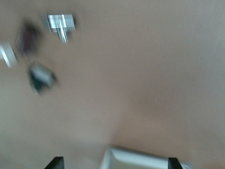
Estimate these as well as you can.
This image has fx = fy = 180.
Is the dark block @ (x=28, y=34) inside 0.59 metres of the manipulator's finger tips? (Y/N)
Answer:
Y.
